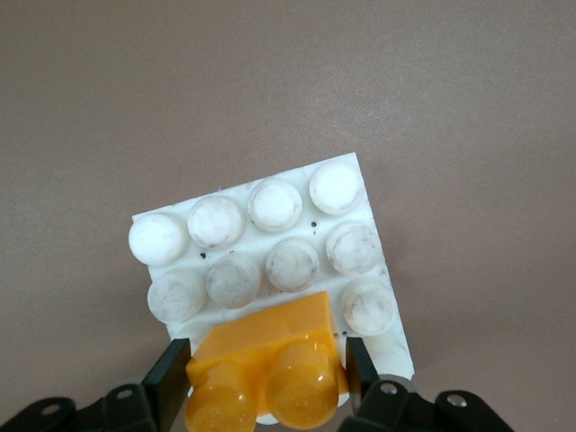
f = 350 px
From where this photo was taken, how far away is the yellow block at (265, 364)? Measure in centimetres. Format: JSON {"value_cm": 13.6}
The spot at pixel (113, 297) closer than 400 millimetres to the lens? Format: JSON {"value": true}
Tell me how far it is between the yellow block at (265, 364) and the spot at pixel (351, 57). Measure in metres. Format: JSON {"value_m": 0.154}
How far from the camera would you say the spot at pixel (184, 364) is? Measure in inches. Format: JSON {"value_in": 5.8}
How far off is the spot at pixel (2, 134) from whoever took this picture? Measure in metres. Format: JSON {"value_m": 0.194}
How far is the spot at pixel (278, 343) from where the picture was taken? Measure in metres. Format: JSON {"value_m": 0.136}
